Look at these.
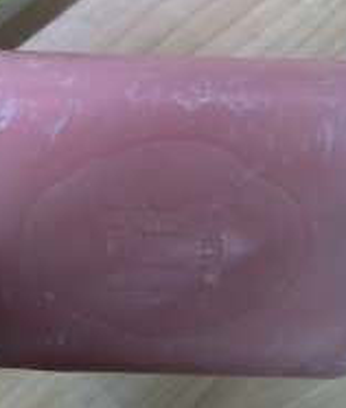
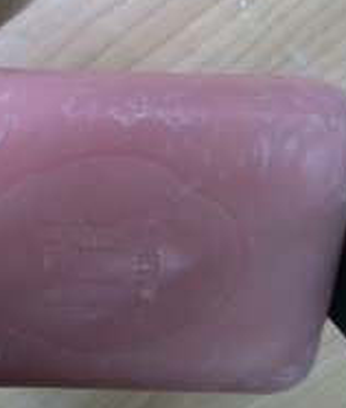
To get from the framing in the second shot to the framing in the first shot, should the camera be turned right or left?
left
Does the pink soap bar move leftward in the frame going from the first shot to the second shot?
yes
